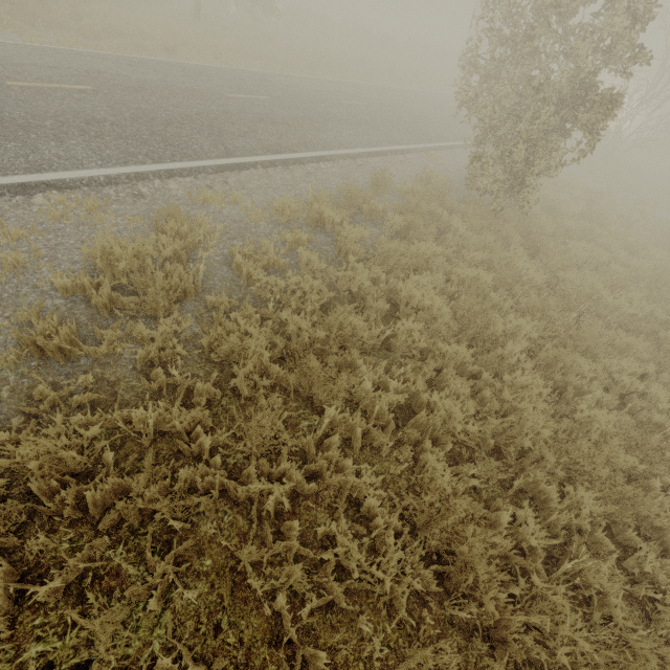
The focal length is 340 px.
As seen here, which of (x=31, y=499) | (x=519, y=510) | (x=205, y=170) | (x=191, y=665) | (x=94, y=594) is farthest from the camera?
(x=205, y=170)

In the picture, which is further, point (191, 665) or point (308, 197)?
point (308, 197)

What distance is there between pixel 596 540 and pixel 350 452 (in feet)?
9.02

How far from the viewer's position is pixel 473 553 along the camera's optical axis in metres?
2.73

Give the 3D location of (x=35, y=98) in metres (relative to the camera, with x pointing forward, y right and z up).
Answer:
(6.51, -5.83, 4.59)

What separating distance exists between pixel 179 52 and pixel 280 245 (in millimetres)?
12158

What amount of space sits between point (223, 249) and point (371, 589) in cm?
471

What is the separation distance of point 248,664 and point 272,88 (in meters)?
14.4

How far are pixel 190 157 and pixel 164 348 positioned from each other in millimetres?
4858

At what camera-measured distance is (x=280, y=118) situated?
956 centimetres

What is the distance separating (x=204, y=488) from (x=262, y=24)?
29363 mm

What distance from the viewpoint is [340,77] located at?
1781cm

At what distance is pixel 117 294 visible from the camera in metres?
3.79

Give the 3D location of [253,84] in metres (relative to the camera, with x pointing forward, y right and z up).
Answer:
(11.38, -2.76, 8.52)

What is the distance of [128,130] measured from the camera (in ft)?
22.0

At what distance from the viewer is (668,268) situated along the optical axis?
29.0 feet

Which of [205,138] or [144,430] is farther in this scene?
[205,138]

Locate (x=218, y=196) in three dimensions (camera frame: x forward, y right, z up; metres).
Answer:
(6.04, -2.10, 2.50)

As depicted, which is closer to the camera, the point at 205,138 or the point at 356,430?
the point at 356,430

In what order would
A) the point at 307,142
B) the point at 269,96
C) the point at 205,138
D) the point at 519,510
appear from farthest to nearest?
the point at 269,96
the point at 307,142
the point at 205,138
the point at 519,510

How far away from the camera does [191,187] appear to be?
245 inches

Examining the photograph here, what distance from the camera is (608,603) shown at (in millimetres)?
3061

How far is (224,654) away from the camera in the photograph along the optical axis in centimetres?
238
